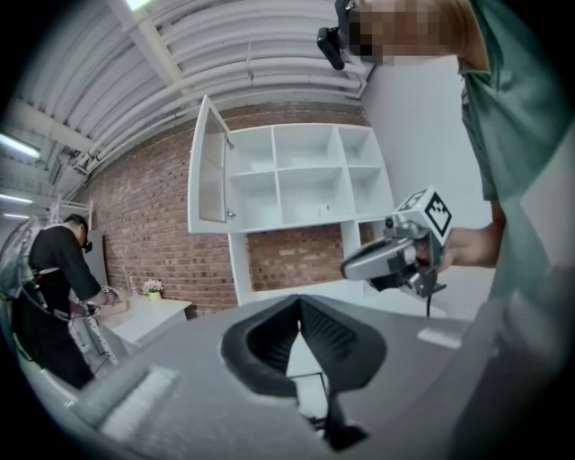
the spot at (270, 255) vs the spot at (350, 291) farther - the spot at (270, 255)
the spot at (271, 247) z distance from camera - 100.6cm
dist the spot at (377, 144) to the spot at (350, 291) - 103.7cm
